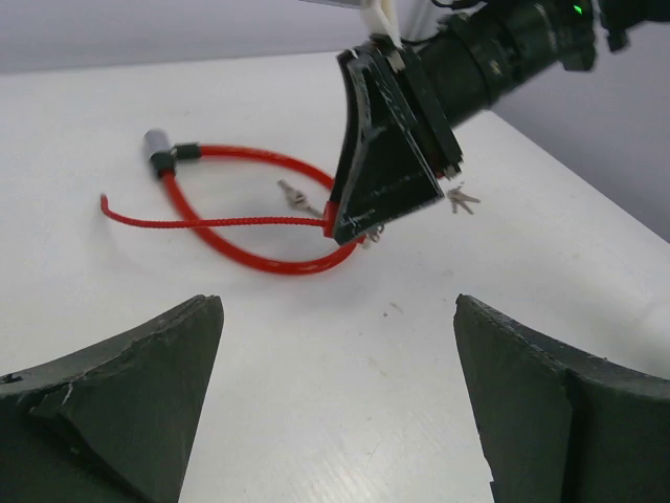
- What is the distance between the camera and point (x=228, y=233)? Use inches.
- Close to 15.7 inches.
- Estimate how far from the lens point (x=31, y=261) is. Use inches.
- Around 12.9 inches.
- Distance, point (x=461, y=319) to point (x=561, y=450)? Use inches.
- I get 2.6 inches.
